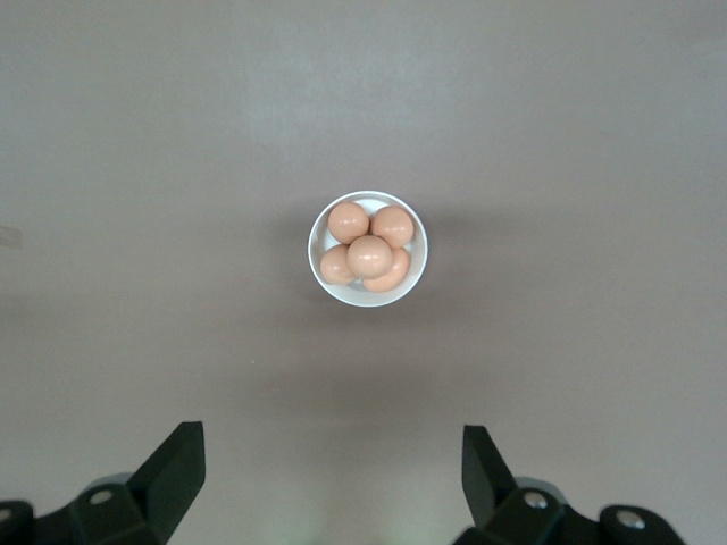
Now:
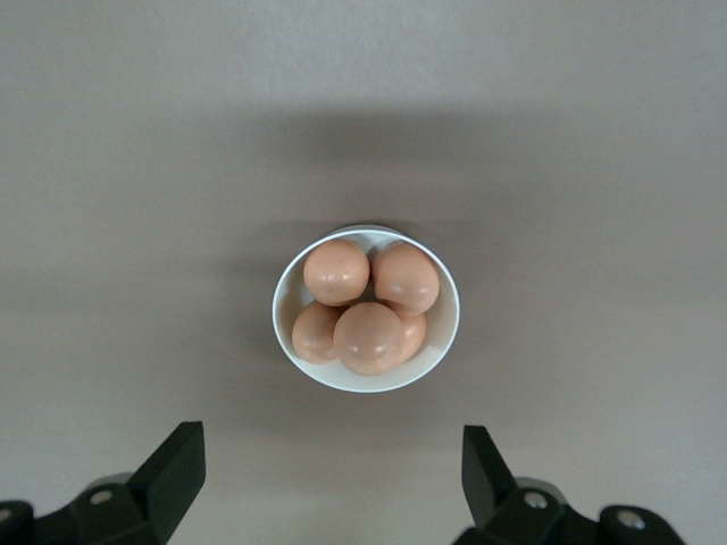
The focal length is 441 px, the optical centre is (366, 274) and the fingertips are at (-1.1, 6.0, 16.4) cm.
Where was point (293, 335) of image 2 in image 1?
[321, 264]
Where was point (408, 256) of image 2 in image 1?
[393, 210]
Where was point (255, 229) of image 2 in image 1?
[296, 203]
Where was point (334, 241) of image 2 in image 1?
[347, 201]
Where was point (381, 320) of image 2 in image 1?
[376, 242]
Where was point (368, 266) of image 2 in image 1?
[368, 220]
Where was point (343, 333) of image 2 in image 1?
[353, 252]
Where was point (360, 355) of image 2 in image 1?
[363, 261]
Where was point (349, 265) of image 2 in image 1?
[356, 214]
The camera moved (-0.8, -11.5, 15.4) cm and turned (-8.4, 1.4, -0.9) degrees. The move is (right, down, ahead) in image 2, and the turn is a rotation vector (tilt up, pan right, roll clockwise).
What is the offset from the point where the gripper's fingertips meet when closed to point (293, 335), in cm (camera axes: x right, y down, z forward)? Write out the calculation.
In image 1: (321, 264)
Lens distortion: small
With the camera's turn undone = (321, 264) rotated by (8.4, -1.4, 0.9) degrees = (310, 198)
Parallax in y = 198 - 335 = -137 px
Pixels from centre = 198 - 274 = -76 px
Depth = (focal length * move down - pixels from centre * move ahead) / parallax = (441 * (-11.5) - (-76) * 15.4) / (-137) = (-5071.5 - (-1170.4)) / (-137) = -3901.1 / (-137) = 28.5 cm
Right of the camera = (x - centre x) * depth / focal length = (293 - 366) * 28.5 / 441 = -4.7 cm
Down from the camera = (y - centre y) * depth / focal length = (335 - 274) * 28.5 / 441 = 3.9 cm
Offset = (right, down, depth) - fingertips = (-4.7, 3.9, 28.5) - (-1.1, 6.0, 16.4) = (-3.6, -2.1, 12.1) cm
Would the fingertips close on that exact spot? no
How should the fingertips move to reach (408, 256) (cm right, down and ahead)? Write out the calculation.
In image 1: (393, 210)
Lens distortion: small
With the camera's turn undone = (393, 210) rotated by (8.4, -1.4, 0.9) degrees = (384, 143)
Parallax in y = 143 - 256 = -113 px
Pixels from centre = 143 - 274 = -131 px
Depth = (focal length * move down - pixels from centre * move ahead) / parallax = (441 * (-11.5) - (-131) * 15.4) / (-113) = (-5071.5 - (-2017.4)) / (-113) = -3054.1 / (-113) = 27.0 cm
Right of the camera = (x - centre x) * depth / focal length = (408 - 366) * 27.0 / 441 = 2.6 cm
Down from the camera = (y - centre y) * depth / focal length = (256 - 274) * 27.0 / 441 = -1.1 cm
Offset = (right, down, depth) - fingertips = (2.6, -1.1, 27.0) - (-1.1, 6.0, 16.4) = (3.7, -7.1, 10.6) cm
Would the fingertips close on that exact spot? no
